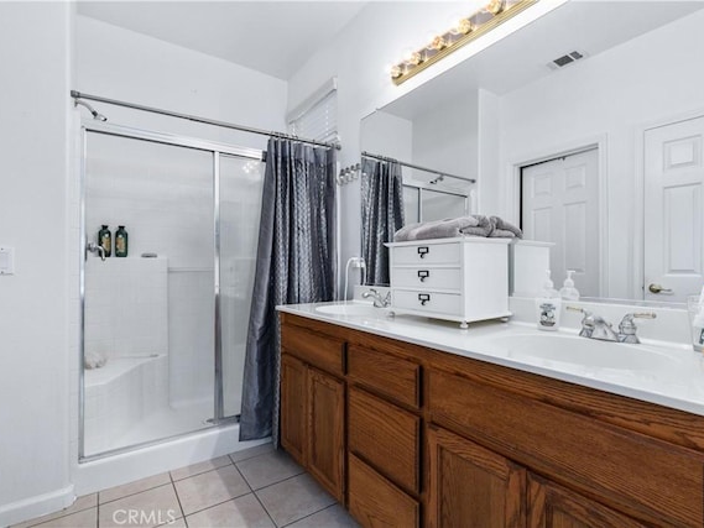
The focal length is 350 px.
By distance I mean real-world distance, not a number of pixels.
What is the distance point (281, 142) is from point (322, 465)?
1.77 metres

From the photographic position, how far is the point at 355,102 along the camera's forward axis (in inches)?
91.3

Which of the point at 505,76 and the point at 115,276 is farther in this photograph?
the point at 115,276

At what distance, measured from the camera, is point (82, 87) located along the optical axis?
2.42 metres

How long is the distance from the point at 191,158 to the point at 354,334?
2008mm

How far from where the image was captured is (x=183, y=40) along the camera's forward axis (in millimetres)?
2628

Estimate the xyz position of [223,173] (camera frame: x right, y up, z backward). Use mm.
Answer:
(-838, 590, -2330)

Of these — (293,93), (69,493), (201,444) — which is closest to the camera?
(69,493)

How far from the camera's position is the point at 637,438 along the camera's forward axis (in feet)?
2.03

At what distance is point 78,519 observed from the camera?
1538 millimetres

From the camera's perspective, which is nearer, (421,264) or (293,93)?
(421,264)

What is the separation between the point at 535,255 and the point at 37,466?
2.28 m

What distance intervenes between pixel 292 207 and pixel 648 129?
1.71 metres

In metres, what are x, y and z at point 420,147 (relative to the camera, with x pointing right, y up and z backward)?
(0.36, 0.61, -1.84)

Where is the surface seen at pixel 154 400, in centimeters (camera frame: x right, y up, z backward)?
(-137, -94, -249)

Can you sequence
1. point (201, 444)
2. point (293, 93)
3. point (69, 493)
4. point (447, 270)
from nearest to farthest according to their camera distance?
point (447, 270)
point (69, 493)
point (201, 444)
point (293, 93)

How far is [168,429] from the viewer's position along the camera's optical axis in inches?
83.9

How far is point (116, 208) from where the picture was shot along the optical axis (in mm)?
2660

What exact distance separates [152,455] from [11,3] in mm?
2187

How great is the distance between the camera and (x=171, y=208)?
277cm

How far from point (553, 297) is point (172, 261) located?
2.58 m

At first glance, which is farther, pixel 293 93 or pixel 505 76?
pixel 293 93

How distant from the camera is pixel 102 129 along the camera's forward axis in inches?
71.9
